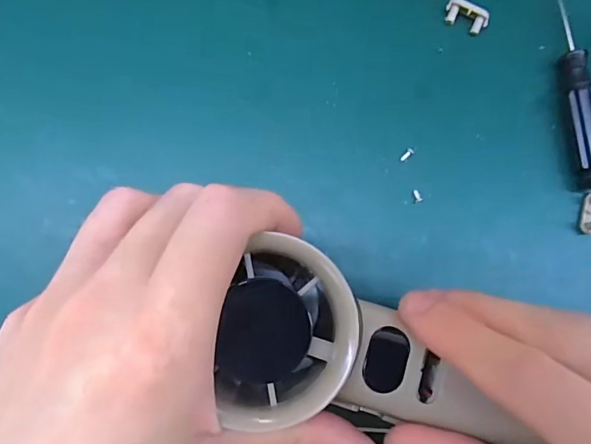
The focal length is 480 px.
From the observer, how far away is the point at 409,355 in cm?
14.9

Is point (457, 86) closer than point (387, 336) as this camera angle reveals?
No

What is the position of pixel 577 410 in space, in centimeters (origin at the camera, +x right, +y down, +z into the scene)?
(6.8, 4.5, 11.0)

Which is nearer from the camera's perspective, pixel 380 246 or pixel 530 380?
pixel 530 380

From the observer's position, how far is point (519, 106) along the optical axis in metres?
0.210

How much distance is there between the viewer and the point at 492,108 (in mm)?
210

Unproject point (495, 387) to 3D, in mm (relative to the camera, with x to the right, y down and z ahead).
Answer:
(53, 44, 122)

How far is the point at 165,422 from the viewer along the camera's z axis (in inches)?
4.61

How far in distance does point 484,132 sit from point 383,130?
0.146 feet

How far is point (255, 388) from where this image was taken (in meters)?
0.144

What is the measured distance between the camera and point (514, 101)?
21.0 cm

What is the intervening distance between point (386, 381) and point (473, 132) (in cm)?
11.9

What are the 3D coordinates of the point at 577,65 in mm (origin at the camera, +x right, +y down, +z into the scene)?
(123, -68, 208)

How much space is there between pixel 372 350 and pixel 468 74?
0.134 m

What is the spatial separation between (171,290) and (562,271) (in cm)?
16.8

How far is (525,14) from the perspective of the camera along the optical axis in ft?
0.707

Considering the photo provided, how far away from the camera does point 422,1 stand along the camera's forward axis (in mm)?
217

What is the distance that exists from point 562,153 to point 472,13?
0.242ft

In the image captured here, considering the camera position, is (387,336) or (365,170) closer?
(387,336)

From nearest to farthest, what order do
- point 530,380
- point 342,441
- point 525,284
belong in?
point 530,380, point 342,441, point 525,284

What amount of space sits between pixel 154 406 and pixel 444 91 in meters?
0.172

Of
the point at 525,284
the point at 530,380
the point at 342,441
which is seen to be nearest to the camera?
the point at 530,380

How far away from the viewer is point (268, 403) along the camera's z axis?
0.144 m
